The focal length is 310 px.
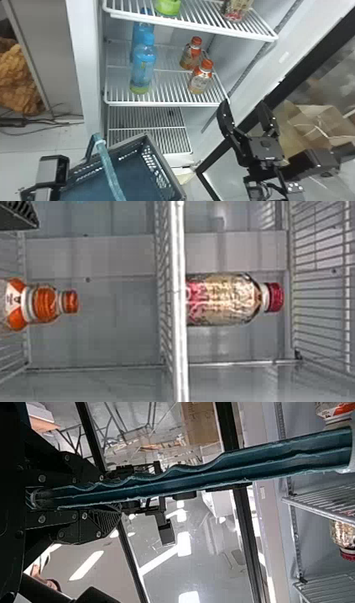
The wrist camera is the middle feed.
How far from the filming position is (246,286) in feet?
1.215

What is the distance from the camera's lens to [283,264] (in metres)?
0.666

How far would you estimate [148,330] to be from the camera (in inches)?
25.62

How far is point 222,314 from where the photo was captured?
1.211ft

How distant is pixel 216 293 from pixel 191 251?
29.5 cm

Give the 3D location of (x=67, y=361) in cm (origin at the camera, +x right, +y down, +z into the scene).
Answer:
(-23.4, 12.9, 62.7)

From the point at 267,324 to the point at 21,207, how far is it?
0.610m

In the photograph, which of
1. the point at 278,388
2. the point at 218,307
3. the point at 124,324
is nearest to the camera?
the point at 218,307

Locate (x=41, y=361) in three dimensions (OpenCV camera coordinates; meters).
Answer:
(-0.290, 0.129, 0.619)

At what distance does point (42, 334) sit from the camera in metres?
0.622

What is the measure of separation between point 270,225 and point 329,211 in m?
0.112

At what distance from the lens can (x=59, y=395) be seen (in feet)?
1.463

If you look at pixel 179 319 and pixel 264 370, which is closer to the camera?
pixel 179 319

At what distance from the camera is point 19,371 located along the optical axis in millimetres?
556

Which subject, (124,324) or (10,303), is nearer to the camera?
(10,303)

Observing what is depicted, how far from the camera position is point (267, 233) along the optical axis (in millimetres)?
662

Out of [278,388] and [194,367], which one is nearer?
[278,388]

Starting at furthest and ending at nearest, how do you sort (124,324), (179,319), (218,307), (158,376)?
1. (124,324)
2. (158,376)
3. (218,307)
4. (179,319)

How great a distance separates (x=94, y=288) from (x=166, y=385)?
0.880 feet

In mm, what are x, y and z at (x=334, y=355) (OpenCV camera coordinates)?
(312, 108, 633)

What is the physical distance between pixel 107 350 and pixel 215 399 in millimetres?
300

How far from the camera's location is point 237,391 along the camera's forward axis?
0.460m

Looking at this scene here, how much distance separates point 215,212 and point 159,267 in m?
0.177
